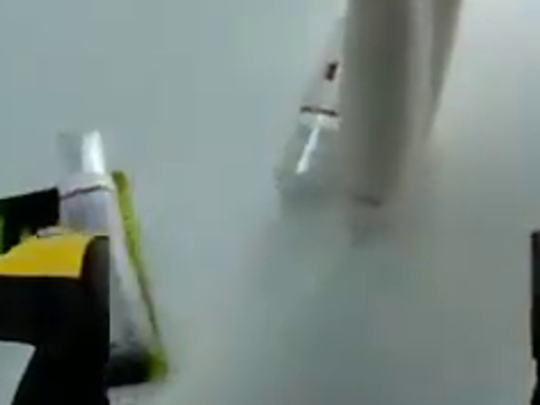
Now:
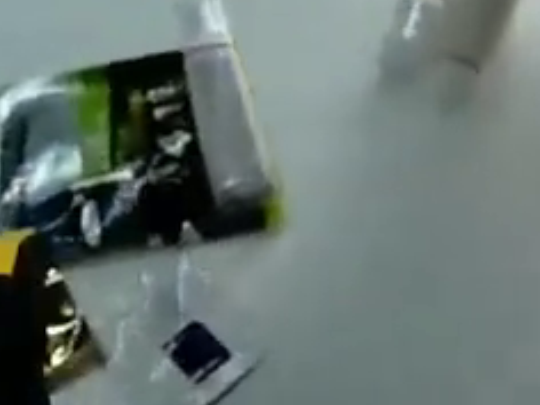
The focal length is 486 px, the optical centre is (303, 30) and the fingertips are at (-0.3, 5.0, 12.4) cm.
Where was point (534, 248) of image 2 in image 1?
[462, 378]
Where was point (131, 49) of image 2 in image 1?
[23, 182]
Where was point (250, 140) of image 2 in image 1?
[123, 292]
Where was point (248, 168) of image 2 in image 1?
[120, 323]
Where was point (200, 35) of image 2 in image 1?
[77, 175]
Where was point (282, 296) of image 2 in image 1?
out of view
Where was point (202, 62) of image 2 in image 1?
[75, 208]
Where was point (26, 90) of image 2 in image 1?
out of view
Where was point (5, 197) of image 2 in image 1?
out of view
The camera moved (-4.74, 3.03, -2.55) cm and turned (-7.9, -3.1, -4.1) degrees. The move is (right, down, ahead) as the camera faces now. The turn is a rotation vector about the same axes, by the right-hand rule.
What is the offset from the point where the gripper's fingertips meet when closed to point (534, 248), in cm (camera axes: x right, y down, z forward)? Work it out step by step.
Same point in image 1: (462, 378)
Lens distortion: too large to triangulate
Depth ≈ 19.5 cm
Right of the camera ≈ 10.9 cm
Down from the camera ≈ 10.3 cm
From the fingertips = (right, down, depth) - fingertips = (10.9, 10.3, 19.5) - (-0.3, 5.0, 12.4) = (11.2, 5.3, 7.1) cm
Would the fingertips close on that exact spot? no
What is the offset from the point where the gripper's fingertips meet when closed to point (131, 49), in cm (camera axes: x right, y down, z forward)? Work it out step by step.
Same point in image 1: (23, 182)
Lens distortion: too large to triangulate
Depth ≈ 28.4 cm
Right of the camera ≈ -10.5 cm
Down from the camera ≈ 1.1 cm
From the fingertips = (right, down, depth) - fingertips = (-10.5, 1.1, 28.4) - (-0.3, 5.0, 12.4) = (-10.2, -3.9, 16.0) cm
Would the fingertips close on that exact spot? no
